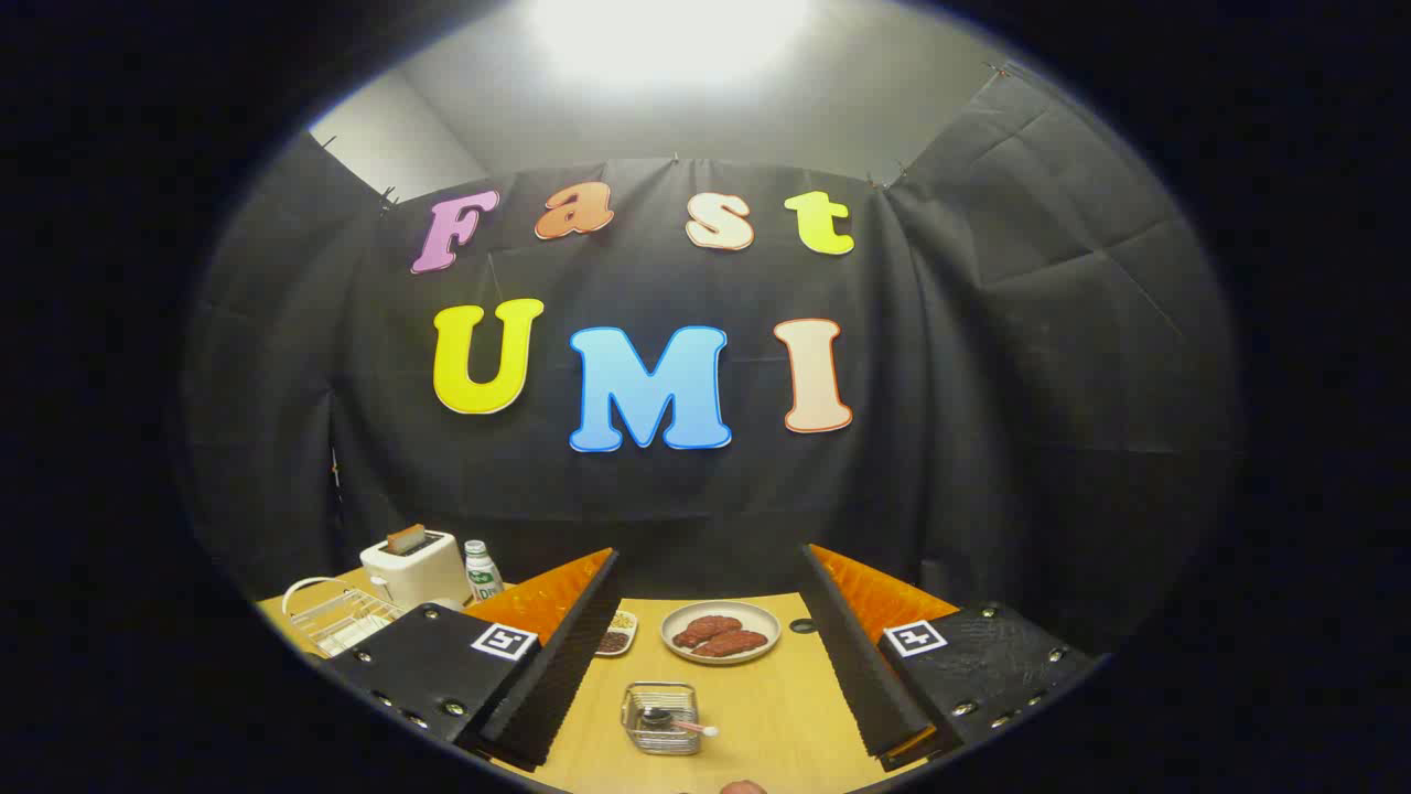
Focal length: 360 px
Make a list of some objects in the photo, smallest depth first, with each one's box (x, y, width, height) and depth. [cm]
white bottle: [464, 540, 40, 62]; 43.3 cm
brown meat piece: [692, 630, 75, 27]; 45.3 cm
brown meat piece: [672, 615, 70, 33]; 49.5 cm
white plate: [660, 600, 122, 65]; 54.3 cm
yellow letter: [433, 299, 110, 115]; 68.3 cm
purple letter: [411, 190, 88, 83]; 69.2 cm
blue letter: [569, 326, 162, 126]; 75.2 cm
yellow letter: [774, 319, 78, 114]; 78.0 cm
yellow letter: [686, 192, 68, 58]; 78.7 cm
yellow letter: [784, 191, 69, 64]; 82.4 cm

